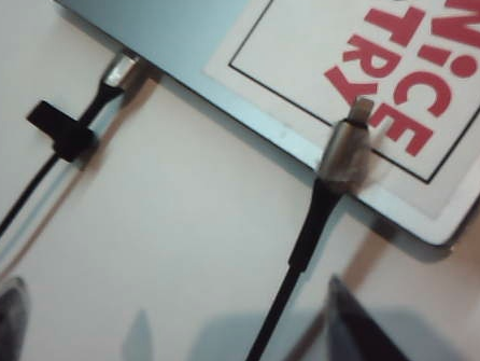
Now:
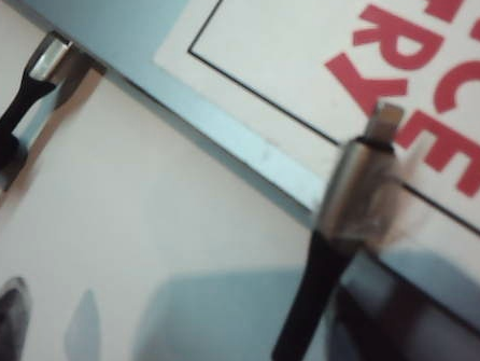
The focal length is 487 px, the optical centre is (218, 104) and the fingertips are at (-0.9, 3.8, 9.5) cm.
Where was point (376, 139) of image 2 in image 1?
[356, 120]
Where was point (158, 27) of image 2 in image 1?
[207, 48]
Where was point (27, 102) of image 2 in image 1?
[100, 104]
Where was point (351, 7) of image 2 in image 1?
[342, 36]
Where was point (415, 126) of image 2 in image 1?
[381, 113]
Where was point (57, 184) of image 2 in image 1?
[124, 165]
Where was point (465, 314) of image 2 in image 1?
[409, 227]
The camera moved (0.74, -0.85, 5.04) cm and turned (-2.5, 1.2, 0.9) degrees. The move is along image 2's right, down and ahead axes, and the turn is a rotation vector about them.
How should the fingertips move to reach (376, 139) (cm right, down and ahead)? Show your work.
Match in image 1: (356, 120)
Lens distortion: small
Corrected for the turn = (356, 120) rotated by (2.5, -1.2, -0.9) degrees = (345, 97)
Parallax in y = 97 - 139 = -42 px
Pixels from centre = 97 - 104 = -7 px
Depth = (focal length * move down - pixels from centre * move ahead) / parallax = (487 * (-0.85) - (-7) * 5.04) / (-42) = (-413.95 - (-35.28)) / (-42) = -378.67 / (-42) = 9.0 cm
Right of the camera = (x - centre x) * depth / focal length = (376 - 218) * 9.0 / 487 = 2.9 cm
Down from the camera = (y - centre y) * depth / focal length = (139 - 104) * 9.0 / 487 = 0.6 cm
From the fingertips = (right, down, depth) - fingertips = (2.9, 0.6, 9.0) - (-0.9, 3.8, 9.5) = (3.8, -3.2, -0.5) cm
If I closed now, would that point be between the fingertips? no
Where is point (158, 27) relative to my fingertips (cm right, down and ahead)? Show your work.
Match in image 1: (207, 48)
Lens distortion: small
Corrected for the turn = (207, 48) rotated by (2.5, -1.2, -0.9) degrees = (196, 27)
Parallax in x = 196 - 158 = 38 px
Pixels from centre = 196 - 218 = -22 px
Depth = (focal length * move right - pixels from centre * move ahead) / parallax = (487 * 0.74 - (-22) * 5.04) / 38 = (360.38 - (-110.88)) / 38 = 471.26 / 38 = 12.4 cm
Right of the camera = (x - centre x) * depth / focal length = (158 - 218) * 12.4 / 487 = -1.5 cm
Down from the camera = (y - centre y) * depth / focal length = (27 - 104) * 12.4 / 487 = -2.0 cm
From the fingertips = (right, down, depth) - fingertips = (-1.5, -2.0, 12.4) - (-0.9, 3.8, 9.5) = (-0.6, -5.8, 2.9) cm
If I closed now, would that point be between the fingertips? no
